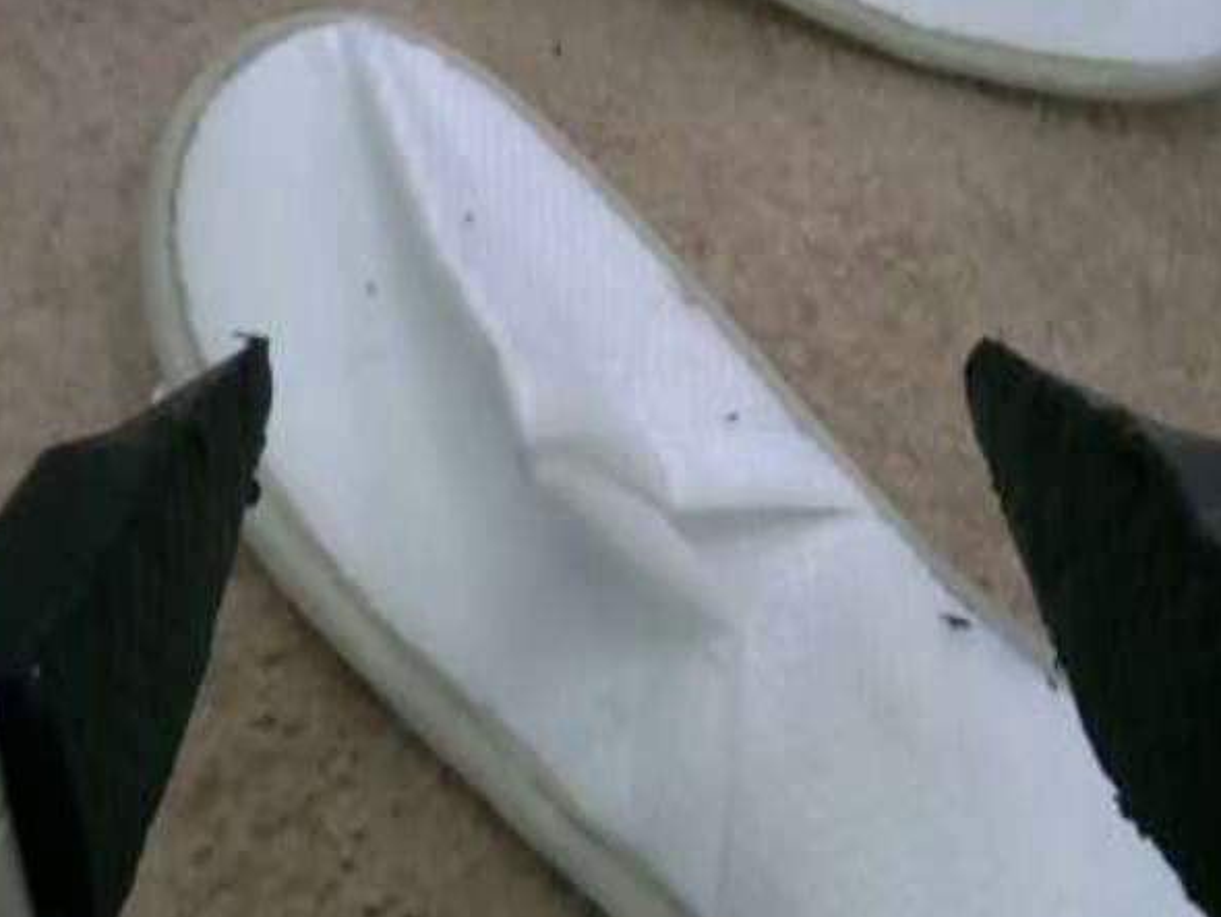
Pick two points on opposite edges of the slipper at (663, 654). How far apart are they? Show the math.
Actual span ~ 8.0 cm
Edges: (501, 813), (854, 469)
Span in the image = sqrt((854 - 501)**2 + (813 - 469)**2) = 493 px
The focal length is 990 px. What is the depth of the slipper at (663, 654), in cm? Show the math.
Depth = focal length * actual span / span in the image = 990 * 8.0 / 493 = 16.1 cm
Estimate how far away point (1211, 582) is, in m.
0.088
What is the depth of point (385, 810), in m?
0.162
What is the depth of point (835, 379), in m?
0.222
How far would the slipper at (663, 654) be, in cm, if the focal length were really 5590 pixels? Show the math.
Depth = focal length * actual span / span in the image = 5590 * 8.0 / 493 = 90.7 cm
